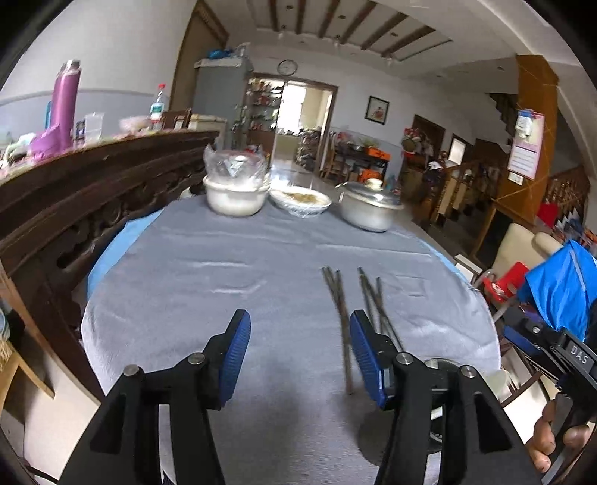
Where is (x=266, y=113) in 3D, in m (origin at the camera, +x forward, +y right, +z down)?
(4.061, -0.651, -2.953)

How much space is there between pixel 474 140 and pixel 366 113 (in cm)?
320.7

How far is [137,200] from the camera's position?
1.508 feet

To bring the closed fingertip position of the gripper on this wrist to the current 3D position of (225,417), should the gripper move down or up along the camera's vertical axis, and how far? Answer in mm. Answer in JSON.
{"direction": "down", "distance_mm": 117}

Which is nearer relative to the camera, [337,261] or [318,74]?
[337,261]

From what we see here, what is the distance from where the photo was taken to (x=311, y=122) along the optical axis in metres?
4.343

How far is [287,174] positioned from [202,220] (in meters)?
4.037

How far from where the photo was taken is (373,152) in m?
3.810

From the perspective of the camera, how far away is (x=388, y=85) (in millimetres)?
3643

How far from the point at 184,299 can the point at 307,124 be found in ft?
16.507

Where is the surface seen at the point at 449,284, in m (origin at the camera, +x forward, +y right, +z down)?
(0.467, 0.368, 0.070)

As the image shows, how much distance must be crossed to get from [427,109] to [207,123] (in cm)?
490.2

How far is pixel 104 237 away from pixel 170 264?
7.37 inches

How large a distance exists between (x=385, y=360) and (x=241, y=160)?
21.53 inches

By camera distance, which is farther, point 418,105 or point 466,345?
point 418,105

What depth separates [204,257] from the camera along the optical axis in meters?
0.382

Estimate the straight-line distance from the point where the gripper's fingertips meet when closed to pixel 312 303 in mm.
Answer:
213

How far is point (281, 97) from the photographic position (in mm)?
3907

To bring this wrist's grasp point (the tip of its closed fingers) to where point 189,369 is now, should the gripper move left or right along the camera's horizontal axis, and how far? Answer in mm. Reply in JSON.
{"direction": "left", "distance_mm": 39}

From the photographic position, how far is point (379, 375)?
0.066 metres

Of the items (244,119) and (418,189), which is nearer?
(244,119)

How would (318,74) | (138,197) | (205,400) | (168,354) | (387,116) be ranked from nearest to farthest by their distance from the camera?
(205,400) < (168,354) < (138,197) < (318,74) < (387,116)

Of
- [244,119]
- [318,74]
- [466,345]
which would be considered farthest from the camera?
[318,74]

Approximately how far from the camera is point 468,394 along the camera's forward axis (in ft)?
0.158

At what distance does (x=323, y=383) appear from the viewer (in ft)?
0.734

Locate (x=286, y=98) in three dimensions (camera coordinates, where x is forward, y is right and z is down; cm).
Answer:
(403.1, -24.8, -335.3)

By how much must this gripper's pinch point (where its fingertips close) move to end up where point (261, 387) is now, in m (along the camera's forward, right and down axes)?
(0.077, -0.037, 0.100)
